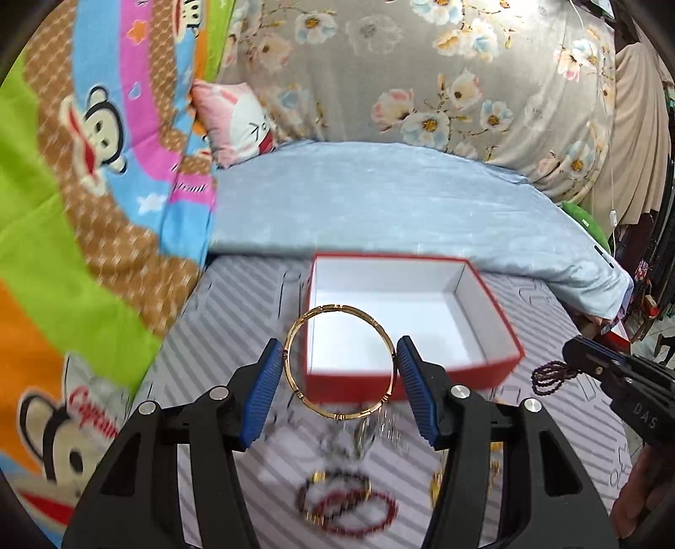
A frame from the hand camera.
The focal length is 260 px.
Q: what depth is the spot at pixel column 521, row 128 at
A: 32.4 inches
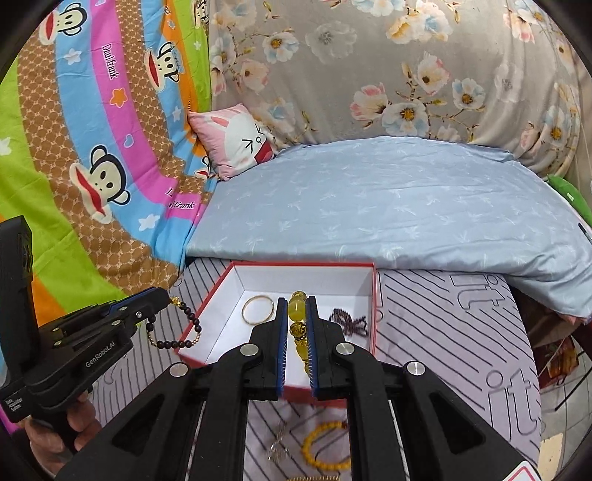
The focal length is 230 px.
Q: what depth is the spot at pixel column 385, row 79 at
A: 28.4 inches
